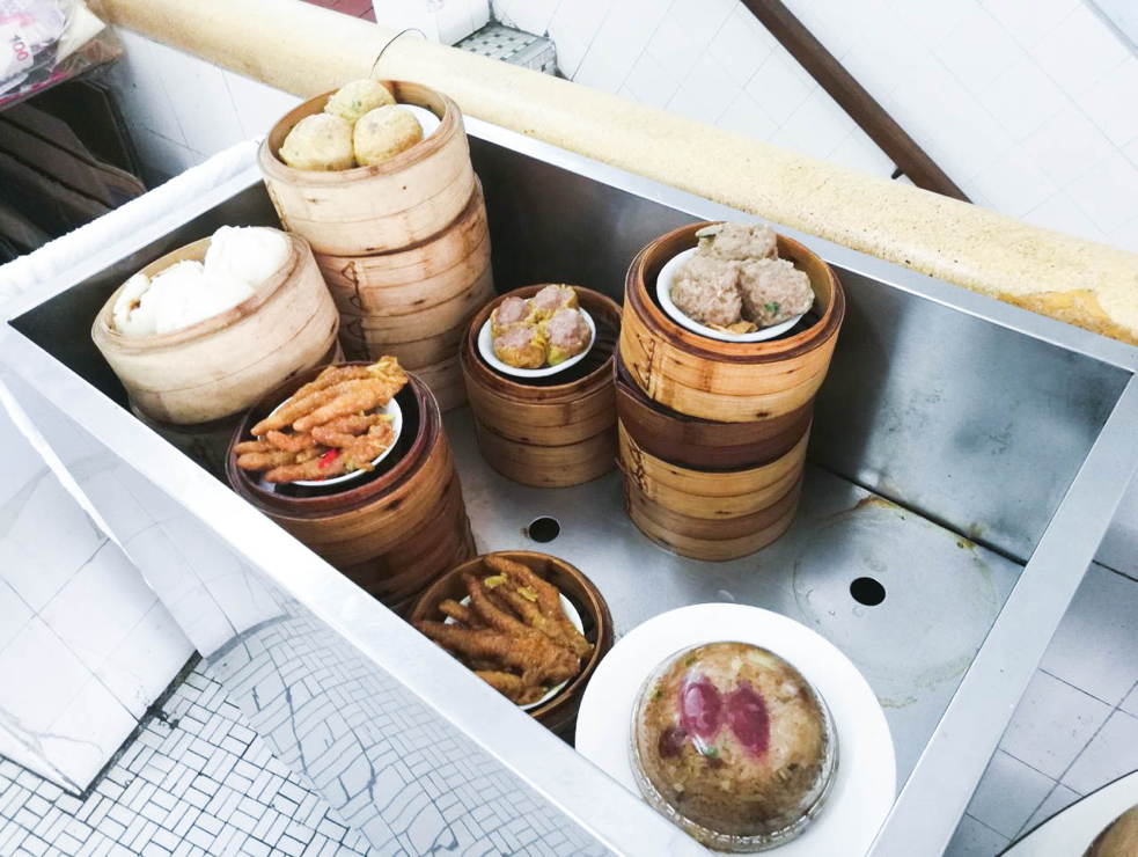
1. Looking at this picture, how long is the stacked bamboo steamer at (x=717, y=414), in cm?
23.7
2. What's the actual width across the stacked bamboo steamer at (x=717, y=414), in cm?
13.8
3. i need the depth for the plate of meatballs at (x=734, y=285)
Use cm.
72.3
4. I'd like to know the width of the plate of meatballs at (x=734, y=285). Use cm.
10.6
